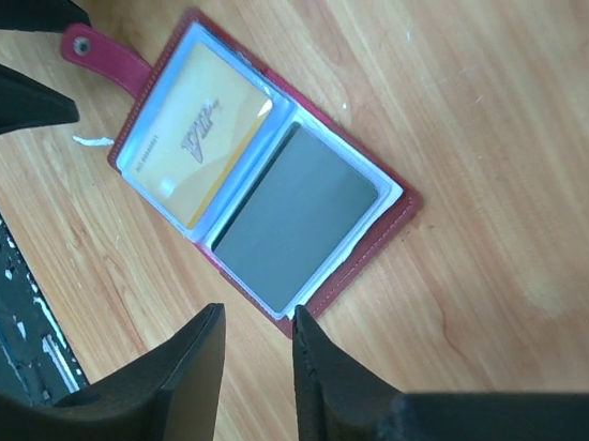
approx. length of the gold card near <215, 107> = 0.084 m
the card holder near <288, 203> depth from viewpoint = 0.233 m
